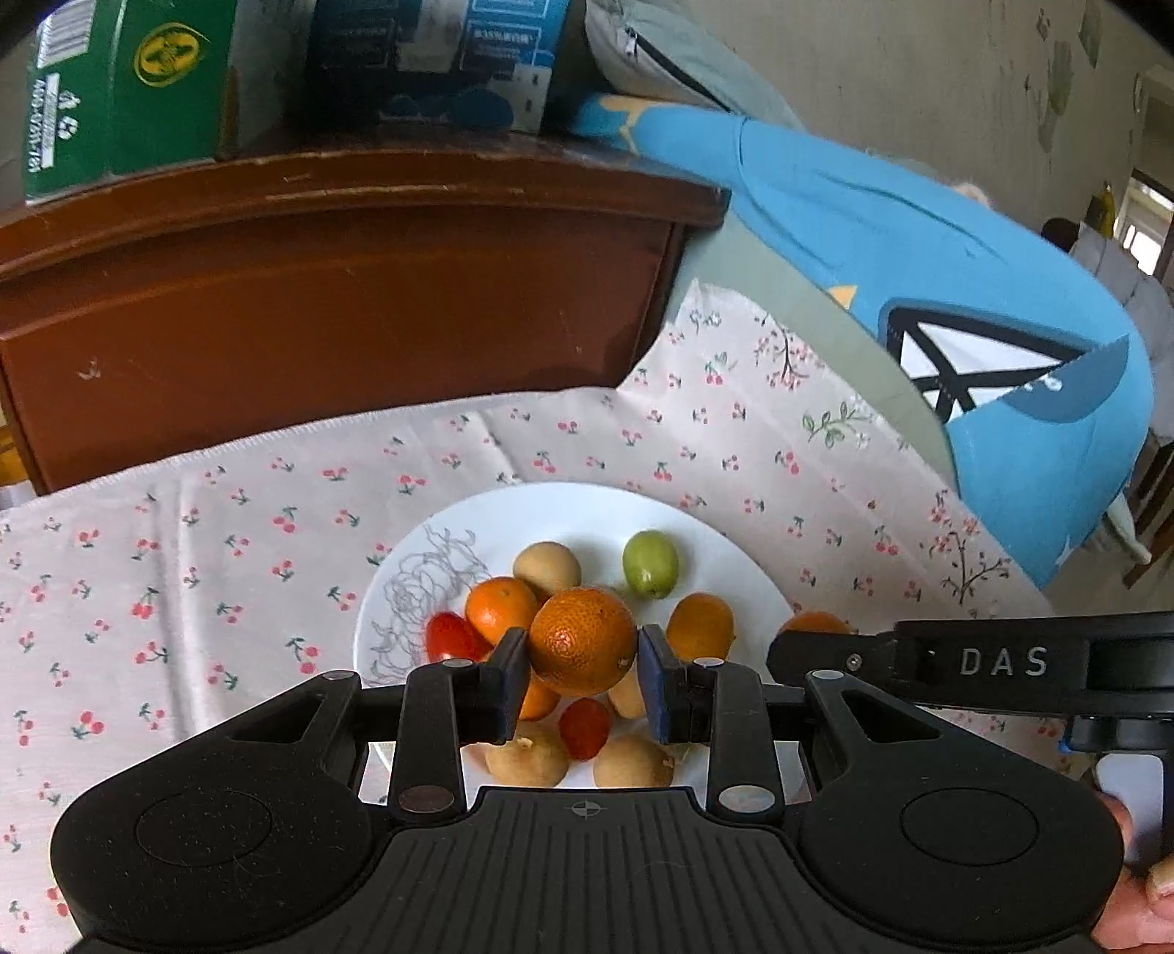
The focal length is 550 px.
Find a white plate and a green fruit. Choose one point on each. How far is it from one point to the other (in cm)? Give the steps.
White plate: at (470, 541), depth ≈ 25.9 cm
Green fruit: at (650, 555), depth ≈ 25.5 cm
Difference across the image ≈ 8.6 cm
Depth difference = 25.9 - 25.5 = 0.4 cm
Straight-line distance = √(difference across the image² + depth difference²) = √(8.6² + 0.4²) = 8.6 cm
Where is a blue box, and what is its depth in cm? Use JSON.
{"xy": [430, 61], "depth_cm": 34.7}
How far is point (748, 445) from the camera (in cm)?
34.4
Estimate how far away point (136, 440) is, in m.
0.237
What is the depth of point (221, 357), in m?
0.243
